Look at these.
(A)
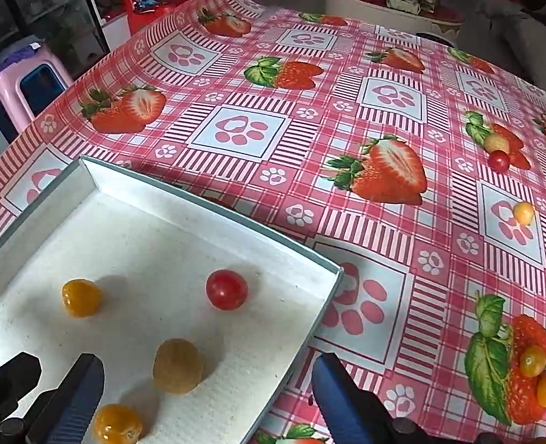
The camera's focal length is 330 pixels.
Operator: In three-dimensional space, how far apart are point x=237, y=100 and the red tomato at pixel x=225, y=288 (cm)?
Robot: 21.7
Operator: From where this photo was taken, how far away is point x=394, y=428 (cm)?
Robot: 7.1
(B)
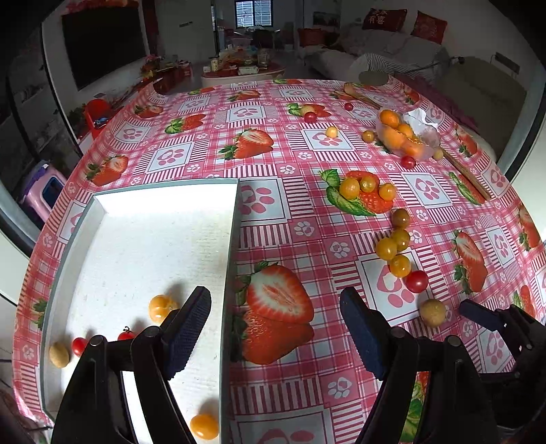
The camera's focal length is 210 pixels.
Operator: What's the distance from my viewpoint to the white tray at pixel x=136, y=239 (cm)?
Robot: 19.5
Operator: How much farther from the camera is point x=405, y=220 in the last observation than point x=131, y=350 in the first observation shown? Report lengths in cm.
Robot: 3.0
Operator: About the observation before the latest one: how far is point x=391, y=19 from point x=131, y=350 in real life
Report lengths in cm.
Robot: 157.3
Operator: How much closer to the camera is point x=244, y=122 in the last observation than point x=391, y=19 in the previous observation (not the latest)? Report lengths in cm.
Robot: 88.3
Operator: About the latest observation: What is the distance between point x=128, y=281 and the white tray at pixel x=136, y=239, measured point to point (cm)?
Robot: 5.1
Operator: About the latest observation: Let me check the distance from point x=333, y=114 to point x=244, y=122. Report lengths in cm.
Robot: 18.1
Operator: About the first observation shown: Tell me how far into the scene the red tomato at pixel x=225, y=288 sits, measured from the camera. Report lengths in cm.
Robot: 17.1
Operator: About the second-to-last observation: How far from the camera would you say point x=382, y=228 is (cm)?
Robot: 22.2
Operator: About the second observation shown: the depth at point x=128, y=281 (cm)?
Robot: 16.7
